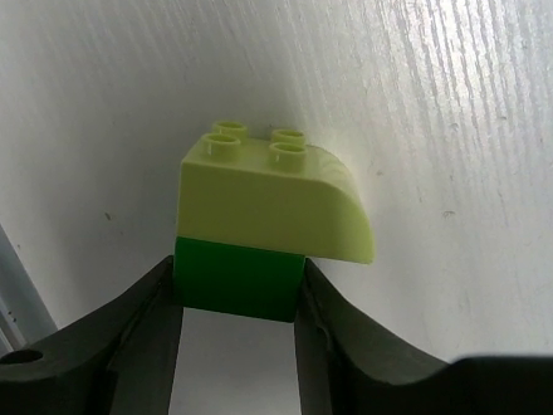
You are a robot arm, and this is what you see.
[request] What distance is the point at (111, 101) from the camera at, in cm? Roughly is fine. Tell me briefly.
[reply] The point at (111, 101) lies at roughly 14 centimetres from the camera.
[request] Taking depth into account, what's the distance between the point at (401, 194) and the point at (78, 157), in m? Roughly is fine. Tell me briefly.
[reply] From the point at (401, 194) to the point at (78, 157) it is 0.10 metres.
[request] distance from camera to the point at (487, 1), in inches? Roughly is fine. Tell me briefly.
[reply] The depth of the point at (487, 1) is 5 inches.
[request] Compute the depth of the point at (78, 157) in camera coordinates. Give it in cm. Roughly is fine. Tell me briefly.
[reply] From the viewpoint of this photo, the point at (78, 157) is 14 centimetres away.
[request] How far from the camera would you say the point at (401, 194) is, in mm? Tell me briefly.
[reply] Along the camera's viewing axis, the point at (401, 194) is 143 millimetres out.
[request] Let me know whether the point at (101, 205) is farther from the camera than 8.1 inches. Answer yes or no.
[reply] No.
